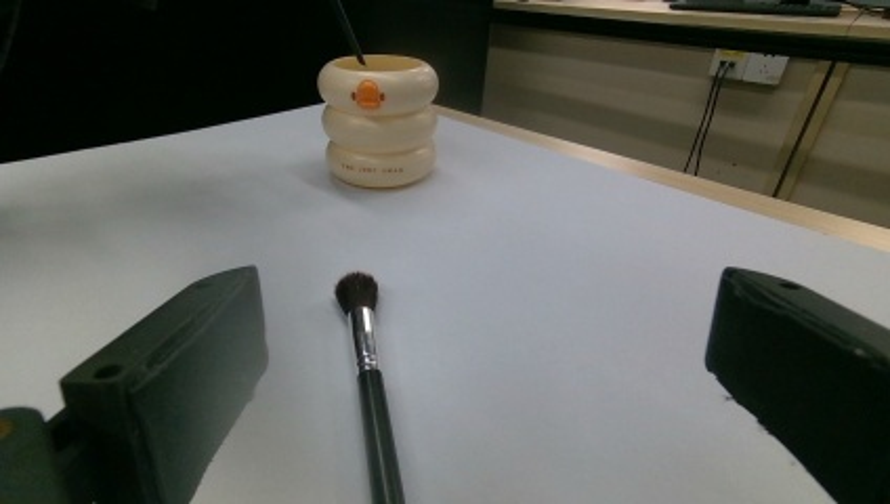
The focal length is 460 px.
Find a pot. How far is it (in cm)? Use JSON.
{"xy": [378, 120], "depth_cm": 36.7}
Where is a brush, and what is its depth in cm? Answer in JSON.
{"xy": [368, 379], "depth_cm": 20.5}
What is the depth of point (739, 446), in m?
0.190
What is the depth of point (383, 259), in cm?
30.8
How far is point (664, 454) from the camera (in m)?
0.187
